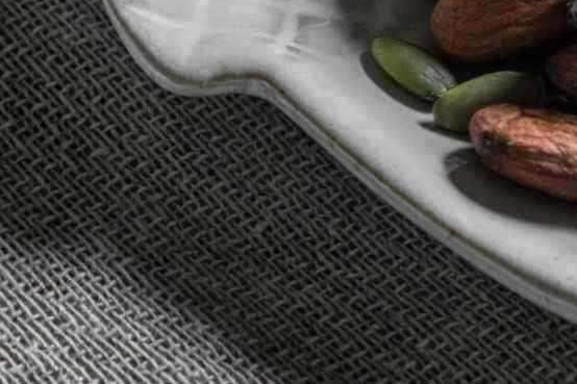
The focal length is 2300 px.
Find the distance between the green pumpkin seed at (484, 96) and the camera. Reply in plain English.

Somewhere near 24 cm.

